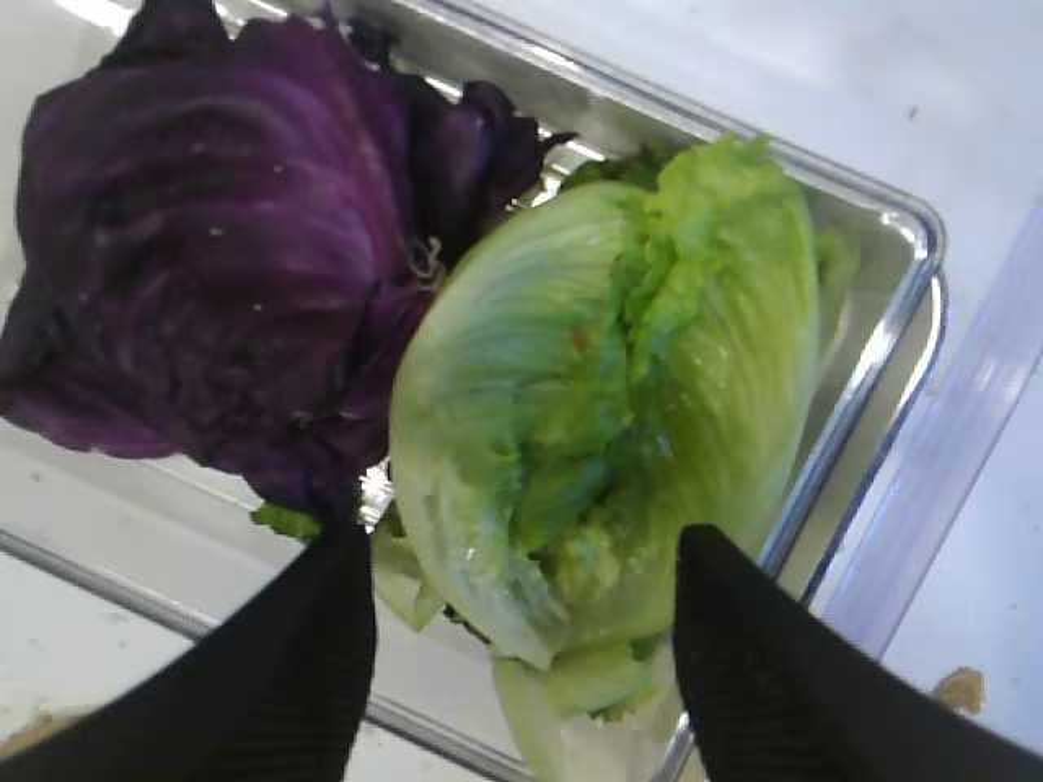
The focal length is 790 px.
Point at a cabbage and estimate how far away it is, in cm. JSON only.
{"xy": [248, 207], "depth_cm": 15.9}
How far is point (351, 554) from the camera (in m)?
0.10
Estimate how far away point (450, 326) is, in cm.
15.8
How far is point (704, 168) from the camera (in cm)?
15.1
